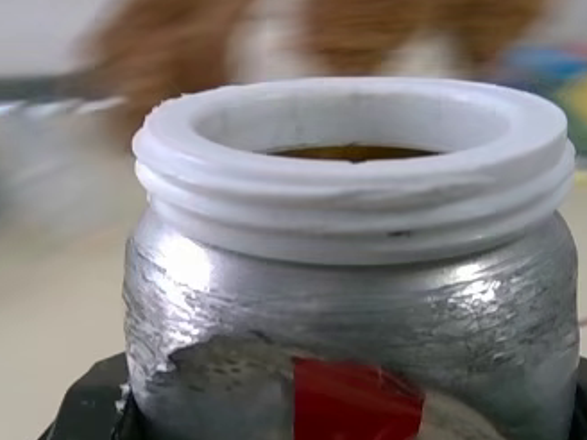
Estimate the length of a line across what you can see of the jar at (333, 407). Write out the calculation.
Real size ≈ 4.3 cm
Edges: (140, 407), (569, 407)
Size in the image = 569 - 140 = 429 px
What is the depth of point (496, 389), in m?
0.063
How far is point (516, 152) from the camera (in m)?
0.060
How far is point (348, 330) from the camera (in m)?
0.060
